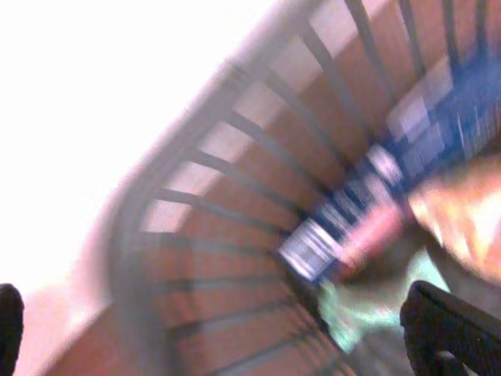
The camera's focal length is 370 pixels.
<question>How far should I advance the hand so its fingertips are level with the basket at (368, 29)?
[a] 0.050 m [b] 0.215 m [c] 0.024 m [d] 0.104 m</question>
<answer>[b]</answer>
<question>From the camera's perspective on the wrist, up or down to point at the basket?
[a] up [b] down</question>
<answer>[a]</answer>
